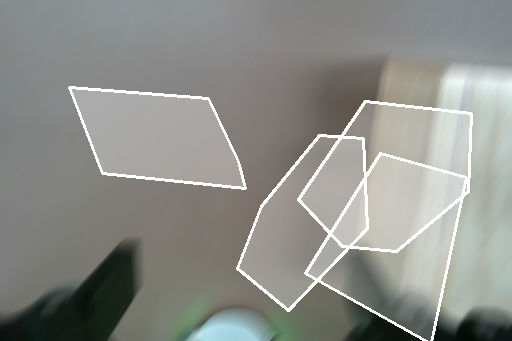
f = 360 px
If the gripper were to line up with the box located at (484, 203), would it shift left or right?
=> right
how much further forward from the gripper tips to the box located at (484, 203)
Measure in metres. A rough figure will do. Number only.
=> 0.26
